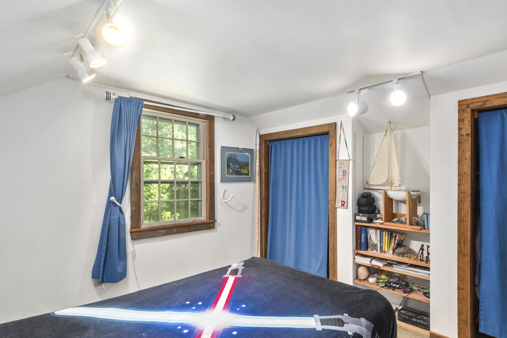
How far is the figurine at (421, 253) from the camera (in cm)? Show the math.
Edge pixels: (421, 244), (421, 261)
Actual span ≈ 14.7 cm
Span in pixels = 261 - 244 = 17 px
Focal length ≈ 270 px
Distance = focal length · actual span / span in pixels = 270 · 14.7 / 17 = 233.5 cm
